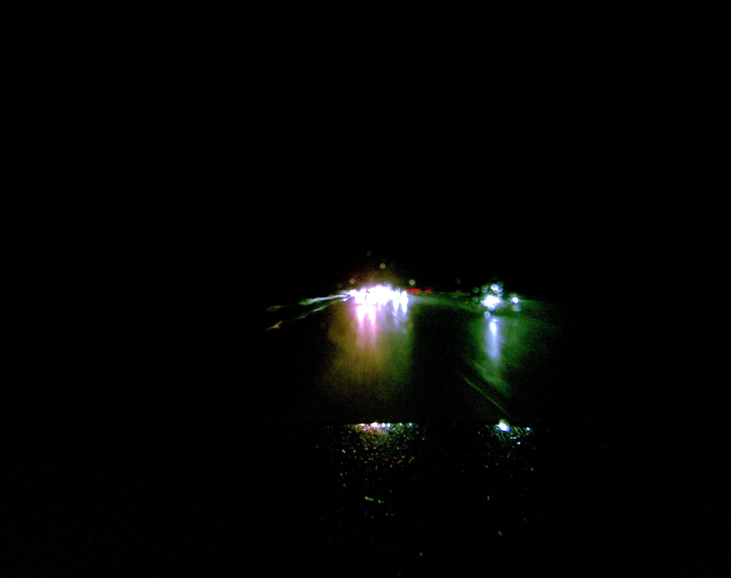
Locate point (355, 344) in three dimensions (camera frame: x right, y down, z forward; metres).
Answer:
(-0.36, 1.61, 7.91)

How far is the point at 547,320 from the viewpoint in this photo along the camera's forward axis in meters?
11.8

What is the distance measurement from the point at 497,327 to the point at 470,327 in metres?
0.99

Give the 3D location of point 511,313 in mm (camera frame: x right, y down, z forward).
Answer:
(8328, 1274, 14773)

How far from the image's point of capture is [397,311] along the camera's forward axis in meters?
18.5

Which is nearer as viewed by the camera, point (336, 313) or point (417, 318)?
point (417, 318)

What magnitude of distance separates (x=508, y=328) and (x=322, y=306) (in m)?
20.1

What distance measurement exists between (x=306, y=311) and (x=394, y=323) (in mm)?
10281

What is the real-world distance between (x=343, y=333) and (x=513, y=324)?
23.5 feet

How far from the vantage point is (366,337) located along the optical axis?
908cm

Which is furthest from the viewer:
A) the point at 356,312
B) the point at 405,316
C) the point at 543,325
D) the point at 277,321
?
the point at 356,312

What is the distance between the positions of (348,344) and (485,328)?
572 centimetres

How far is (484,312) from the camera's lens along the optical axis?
16411 millimetres

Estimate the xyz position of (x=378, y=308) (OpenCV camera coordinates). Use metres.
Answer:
(0.97, 1.41, 21.80)

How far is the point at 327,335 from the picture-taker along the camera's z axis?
972 centimetres

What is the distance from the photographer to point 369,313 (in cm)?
1763

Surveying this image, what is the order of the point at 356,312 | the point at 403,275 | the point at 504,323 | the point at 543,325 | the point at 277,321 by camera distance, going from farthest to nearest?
the point at 356,312 > the point at 277,321 > the point at 504,323 > the point at 543,325 > the point at 403,275

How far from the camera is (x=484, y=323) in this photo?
11.3m

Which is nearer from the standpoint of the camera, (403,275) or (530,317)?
(403,275)

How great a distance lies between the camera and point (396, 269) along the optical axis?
11.1 ft

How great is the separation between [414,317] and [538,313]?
7.03 metres

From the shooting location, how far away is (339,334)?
387 inches

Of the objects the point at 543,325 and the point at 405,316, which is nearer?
the point at 543,325
